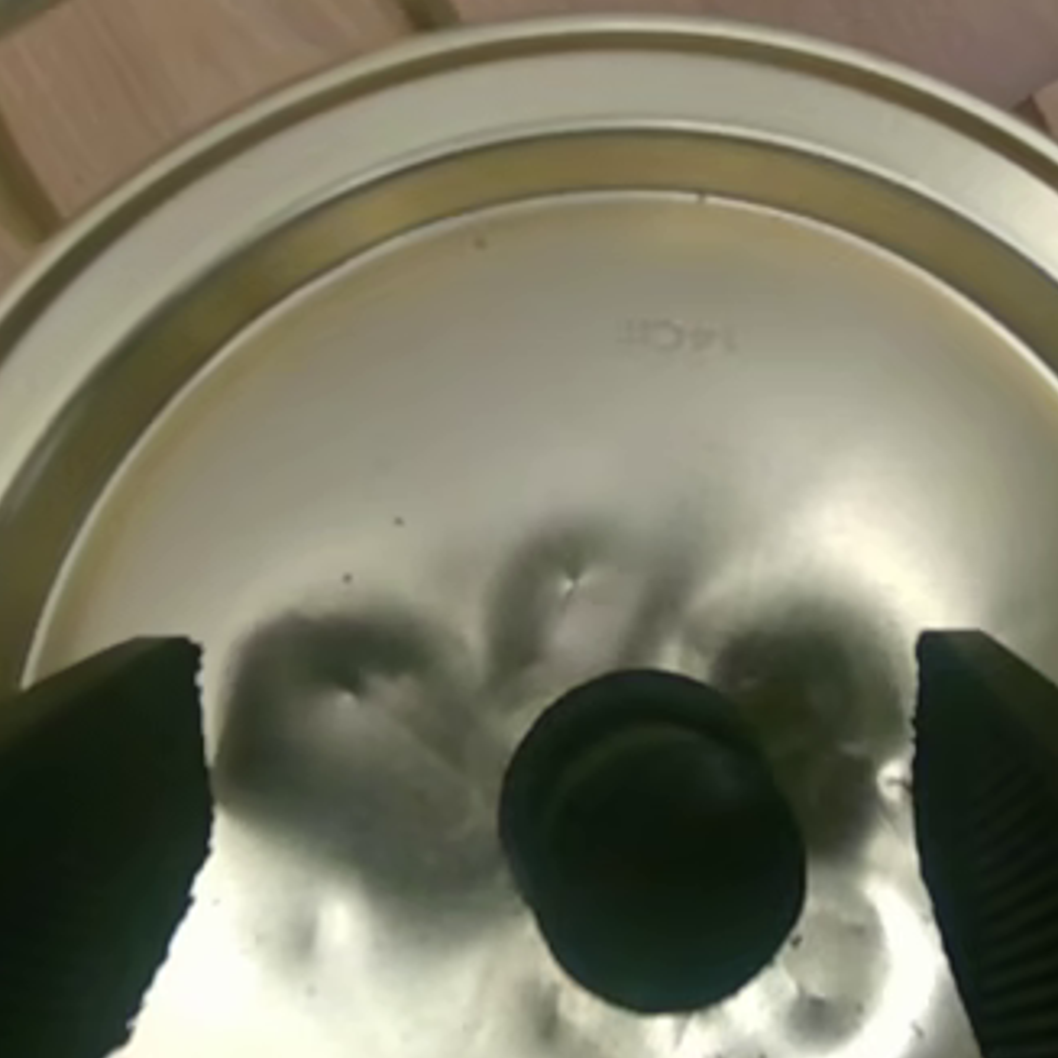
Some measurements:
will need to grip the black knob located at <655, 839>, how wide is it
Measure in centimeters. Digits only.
2.4
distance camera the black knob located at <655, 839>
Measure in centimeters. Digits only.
10.5
